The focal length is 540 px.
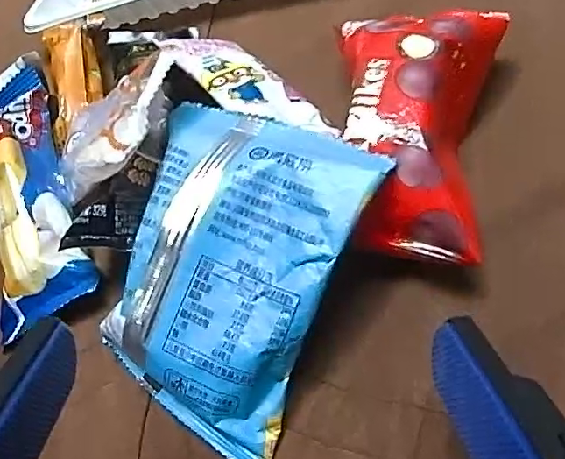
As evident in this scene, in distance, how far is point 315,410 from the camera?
0.17 metres

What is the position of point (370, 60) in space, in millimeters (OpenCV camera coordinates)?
(35, -66, 201)

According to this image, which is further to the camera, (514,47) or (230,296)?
(514,47)

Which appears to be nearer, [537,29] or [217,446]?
[217,446]

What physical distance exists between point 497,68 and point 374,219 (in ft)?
0.37

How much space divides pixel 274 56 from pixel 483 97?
0.390 ft

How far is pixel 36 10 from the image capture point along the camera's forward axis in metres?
0.35

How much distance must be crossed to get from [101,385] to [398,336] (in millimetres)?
117

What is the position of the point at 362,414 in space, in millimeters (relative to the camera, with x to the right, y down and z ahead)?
(27, 61, 169)

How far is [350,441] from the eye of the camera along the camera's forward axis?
0.17 meters

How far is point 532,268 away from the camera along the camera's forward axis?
0.18 meters

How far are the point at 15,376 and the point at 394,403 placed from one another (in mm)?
121

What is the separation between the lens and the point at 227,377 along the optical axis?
159 mm

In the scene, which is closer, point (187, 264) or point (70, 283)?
point (187, 264)

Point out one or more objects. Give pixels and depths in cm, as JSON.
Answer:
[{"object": "light blue packet", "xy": [241, 238], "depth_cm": 16.3}, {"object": "red bag", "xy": [416, 133], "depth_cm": 18.0}]

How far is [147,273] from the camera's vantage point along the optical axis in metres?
0.17

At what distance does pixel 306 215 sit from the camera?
6.24 inches

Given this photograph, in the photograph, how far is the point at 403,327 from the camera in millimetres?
181
